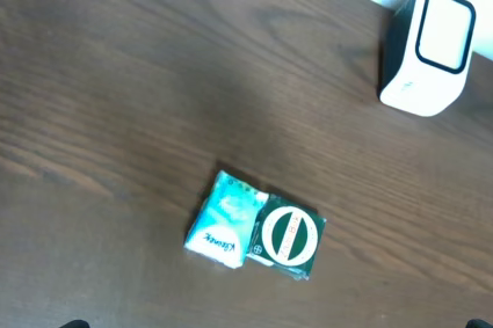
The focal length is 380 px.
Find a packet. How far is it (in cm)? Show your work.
Location: (219, 235)
Endpoints: (211, 259), (244, 183)
Apparent size = sqrt((244 - 211)**2 + (259 - 183)**2) = 83 px
Physical size ~ 7.3 cm
Distance from the camera = focal length * physical size / apparent size = 380 * 7.3 / 83 = 33.4 cm
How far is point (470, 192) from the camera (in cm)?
48.5
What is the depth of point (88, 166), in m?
0.332
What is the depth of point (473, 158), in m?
0.501
